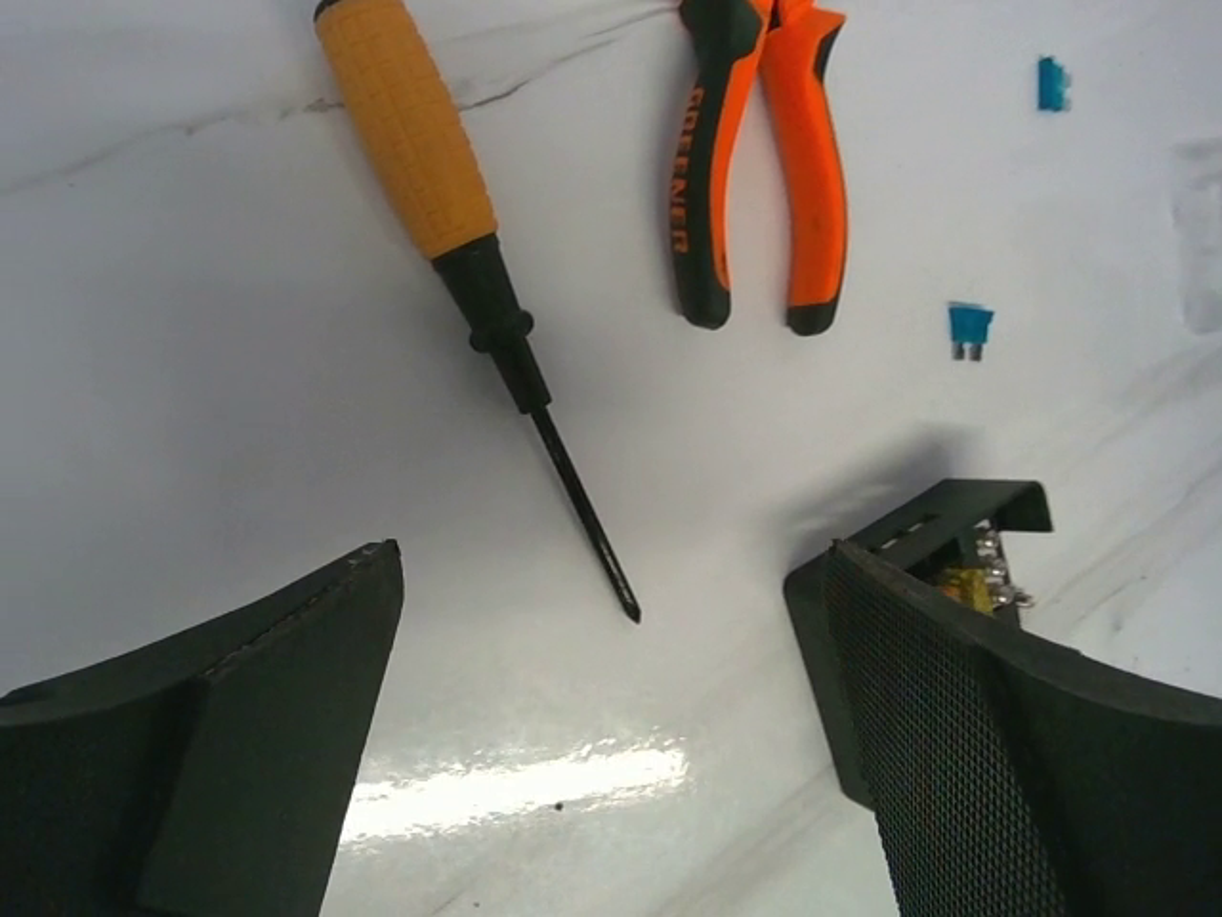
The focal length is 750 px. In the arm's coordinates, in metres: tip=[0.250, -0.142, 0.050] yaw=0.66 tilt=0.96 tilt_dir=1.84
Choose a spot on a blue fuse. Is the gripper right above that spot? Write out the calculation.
Blue fuse: pixel (969, 319)
Where the gripper would land: (507, 531)
Gap right in the picture ≈ 0.170 m
Gap up in the picture ≈ 0.066 m
Picture right, in the arm's axes = (cos(yaw), sin(yaw)) = (cos(0.66), sin(0.66)) = (0.790, 0.613)
Picture up, in the arm's axes = (-sin(yaw), cos(yaw)) = (-0.613, 0.790)
Move = gap right × picture right + gap up × picture up = 0.170 × (0.790, 0.613) + 0.066 × (-0.613, 0.790) = (0.094, 0.156) m
Target = tip + move = (0.250, -0.142) + (0.094, 0.156) = (0.344, 0.014) m
Distance to move = √(0.094² + 0.156²) = 0.182 m
Lined up (within 0.02 m)? 0.182 ≥ 0.02, so no
